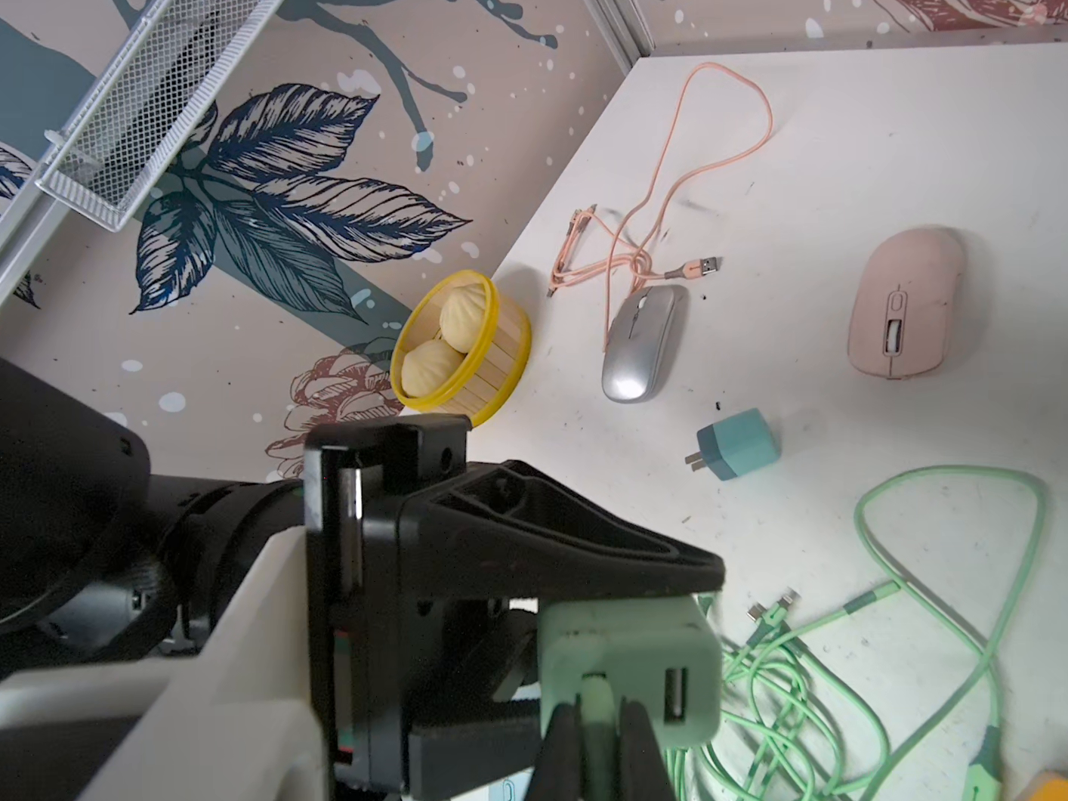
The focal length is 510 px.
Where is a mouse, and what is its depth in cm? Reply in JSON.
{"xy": [901, 320], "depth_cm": 32.2}
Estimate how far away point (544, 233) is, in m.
0.64
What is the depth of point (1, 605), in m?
0.12
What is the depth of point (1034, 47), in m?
0.37
